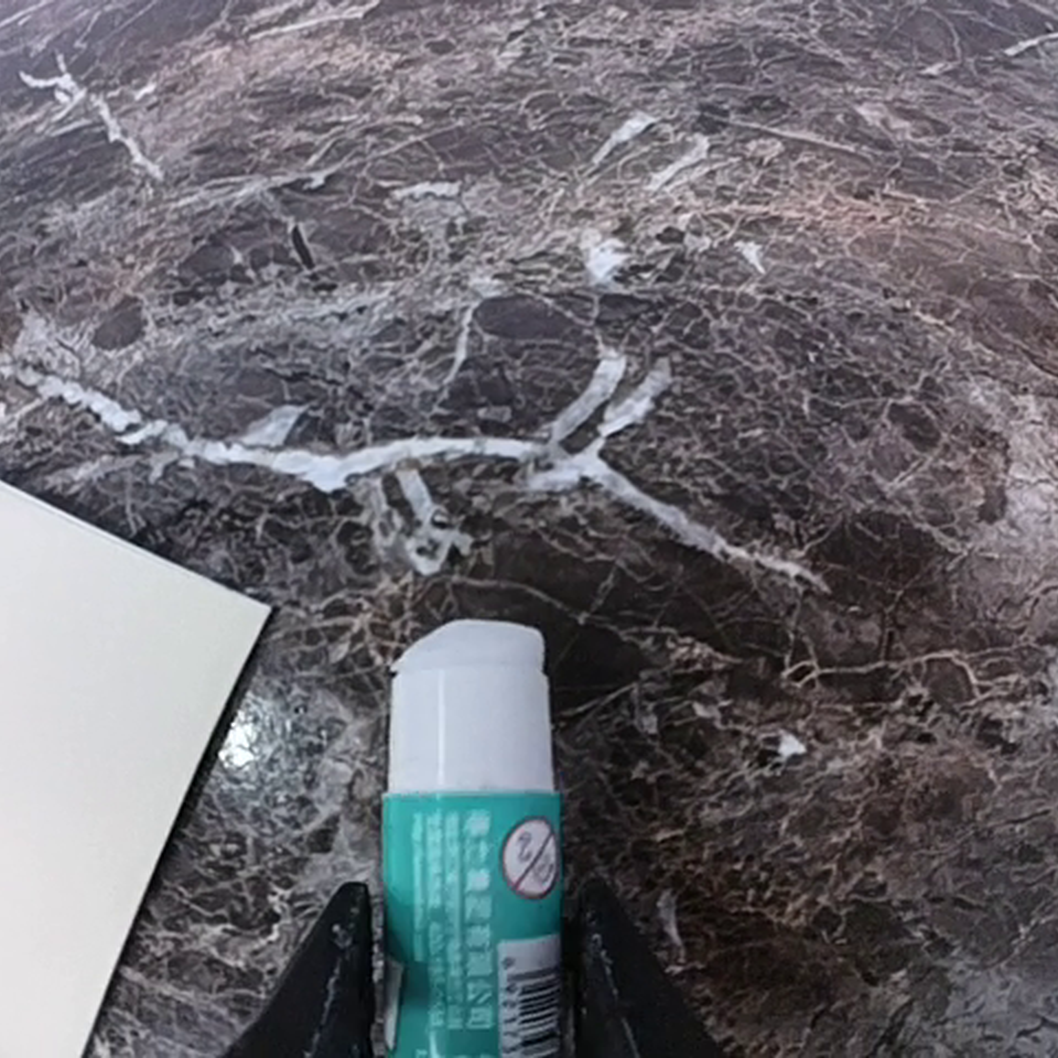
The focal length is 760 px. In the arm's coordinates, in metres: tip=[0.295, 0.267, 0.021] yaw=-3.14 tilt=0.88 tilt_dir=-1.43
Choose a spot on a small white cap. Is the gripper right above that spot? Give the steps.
Small white cap: pixel (472, 732)
Spot straight below the gripper: (471, 914)
Offset right in the image ≈ 0.002 m
Offset up in the image ≈ 0.025 m
Image right, in the arm's axes = (cos(yaw), sin(yaw)) = (cos(-3.14), sin(-3.14)) = (-1.000, -0.002)
Image up, in the arm's axes = (-sin(yaw), cos(yaw)) = (0.002, -1.000)
Move = offset right × image right + offset up × image up = 0.002 × (-1.000, -0.002) + 0.025 × (0.002, -1.000) = (-0.002, -0.025) m
Goal = tip + move = (0.295, 0.267) + (-0.002, -0.025) = (0.293, 0.242) m
Distance to move = √((-0.002)² + (-0.025)²) = 0.025 m
Lined up (within 0.02 m)? 0.025 ≥ 0.02, so no
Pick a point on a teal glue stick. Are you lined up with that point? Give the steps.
Teal glue stick: pixel (472, 810)
Spot straight below the gripper: (471, 914)
Offset right in the image ≈ 0.002 m
Offset up in the image ≈ 0.015 m
Image right, in the arm's axes = (cos(yaw), sin(yaw)) = (cos(-3.14), sin(-3.14)) = (-1.000, -0.002)
Image up, in the arm's axes = (-sin(yaw), cos(yaw)) = (0.002, -1.000)
Move = offset right × image right + offset up × image up = 0.002 × (-1.000, -0.002) + 0.015 × (0.002, -1.000) = (-0.002, -0.015) m
Goal = tip + move = (0.295, 0.267) + (-0.002, -0.015) = (0.293, 0.252) m
Distance to move = √((-0.002)² + (-0.015)²) = 0.015 m
Lined up (within 0.02 m)? 0.015 < 0.02, so yes
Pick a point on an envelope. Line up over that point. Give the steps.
Envelope: pixel (12, 682)
Spot straight below the gripper: (471, 914)
Offset right in the image ≈ -0.098 m
Offset up in the image ≈ 0.036 m
Image right, in the arm's axes = (cos(yaw), sin(yaw)) = (cos(-3.14), sin(-3.14)) = (-1.000, -0.002)
Image up, in the arm's axes = (-sin(yaw), cos(yaw)) = (0.002, -1.000)
Move = offset right × image right + offset up × image up = -0.098 × (-1.000, -0.002) + 0.036 × (0.002, -1.000) = (0.098, -0.036) m
Goal = tip + move = (0.295, 0.267) + (0.098, -0.036) = (0.393, 0.231) m
Distance to move = √(0.098² + (-0.036)²) = 0.104 m
Already lined up (within 0.02 m)? 0.104 ≥ 0.02, so no
